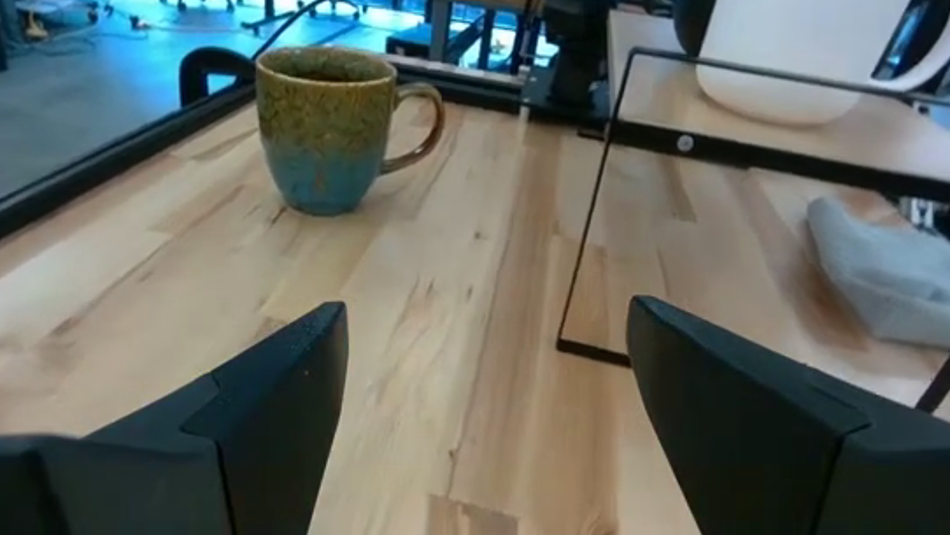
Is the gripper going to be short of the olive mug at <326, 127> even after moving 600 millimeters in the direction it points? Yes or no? No
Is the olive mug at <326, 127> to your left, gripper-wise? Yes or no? Yes
